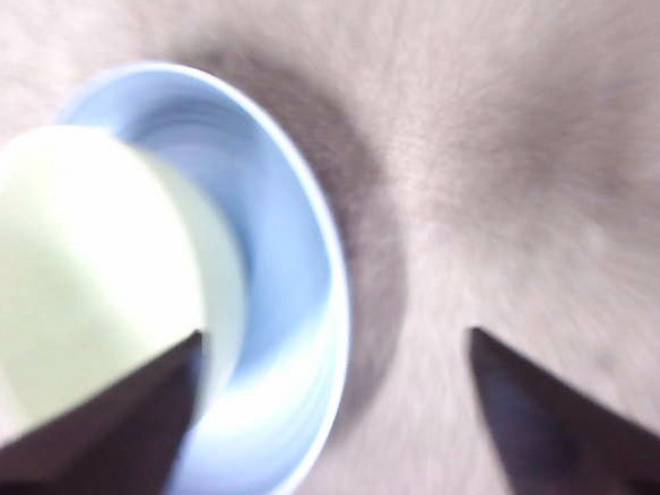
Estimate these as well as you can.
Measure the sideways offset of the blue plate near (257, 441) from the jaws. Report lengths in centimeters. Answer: left 3.4 cm
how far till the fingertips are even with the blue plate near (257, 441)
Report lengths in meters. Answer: 0.063 m
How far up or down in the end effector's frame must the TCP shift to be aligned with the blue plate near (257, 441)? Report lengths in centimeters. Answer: down 9.2 cm
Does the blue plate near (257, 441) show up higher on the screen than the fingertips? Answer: no
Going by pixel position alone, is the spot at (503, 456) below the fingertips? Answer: yes
